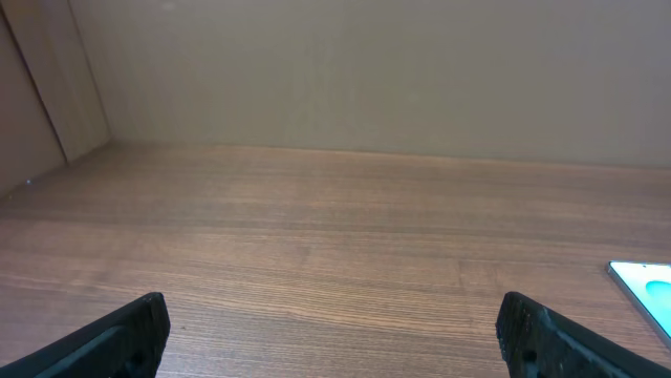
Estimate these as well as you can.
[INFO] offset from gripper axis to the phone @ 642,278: right 12.2 in; down 6.2 in
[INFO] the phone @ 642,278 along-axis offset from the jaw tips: 7.7 in
